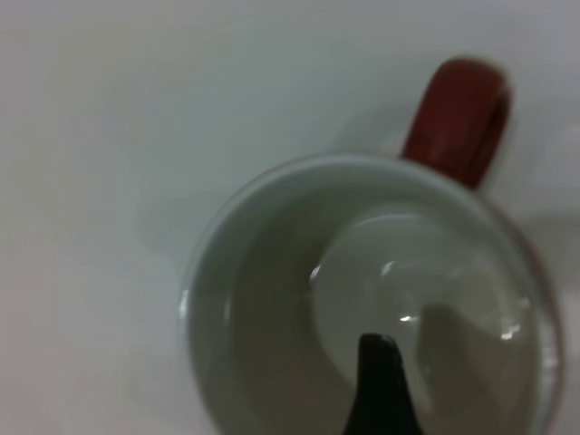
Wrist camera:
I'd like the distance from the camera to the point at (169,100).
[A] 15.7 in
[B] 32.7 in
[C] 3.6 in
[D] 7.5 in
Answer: [D] 7.5 in
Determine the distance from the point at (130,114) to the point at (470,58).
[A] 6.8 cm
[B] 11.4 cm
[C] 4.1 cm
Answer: [B] 11.4 cm
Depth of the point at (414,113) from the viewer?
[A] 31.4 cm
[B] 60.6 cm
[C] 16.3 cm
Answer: [C] 16.3 cm
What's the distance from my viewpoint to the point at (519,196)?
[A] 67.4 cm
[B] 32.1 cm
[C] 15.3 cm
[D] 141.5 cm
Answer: [C] 15.3 cm
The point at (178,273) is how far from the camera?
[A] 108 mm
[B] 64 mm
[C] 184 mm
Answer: [C] 184 mm
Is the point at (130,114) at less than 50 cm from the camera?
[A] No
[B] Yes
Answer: [B] Yes
